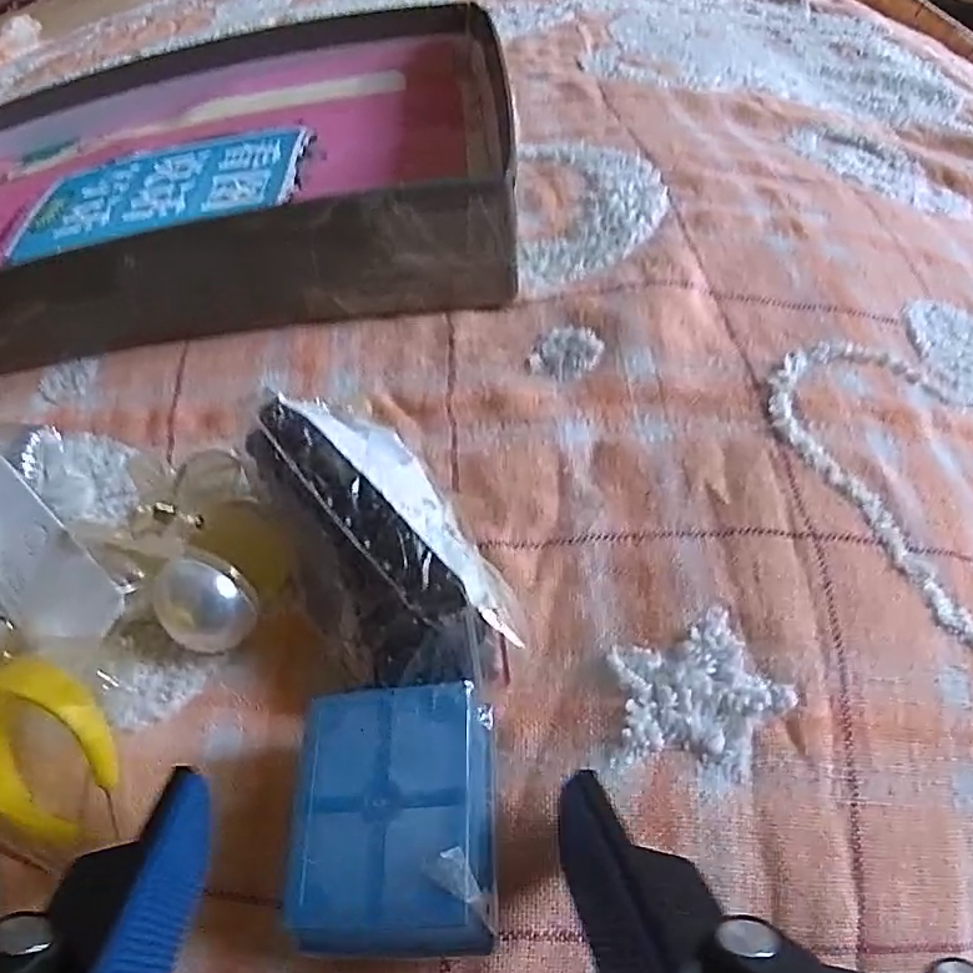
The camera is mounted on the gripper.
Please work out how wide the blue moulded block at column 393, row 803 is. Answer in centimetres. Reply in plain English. The span of the blue moulded block at column 393, row 803 from edge to edge is 3.1cm.
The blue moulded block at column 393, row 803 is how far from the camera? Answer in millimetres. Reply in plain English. From where the picture was taken, the blue moulded block at column 393, row 803 is about 114mm away.
